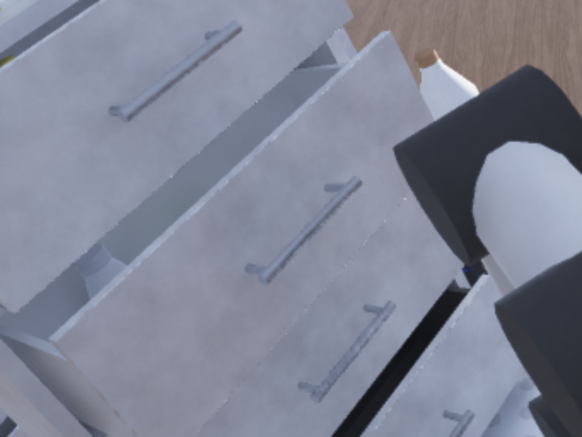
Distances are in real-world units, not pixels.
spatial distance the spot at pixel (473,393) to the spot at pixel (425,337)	19.3 centimeters
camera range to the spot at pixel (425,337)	110.5 centimeters
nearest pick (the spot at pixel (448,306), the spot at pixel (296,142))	The spot at pixel (296,142)
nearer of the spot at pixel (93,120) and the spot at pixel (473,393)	The spot at pixel (93,120)
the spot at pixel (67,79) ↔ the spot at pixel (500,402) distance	60.6 centimeters
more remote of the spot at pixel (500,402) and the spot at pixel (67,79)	The spot at pixel (500,402)
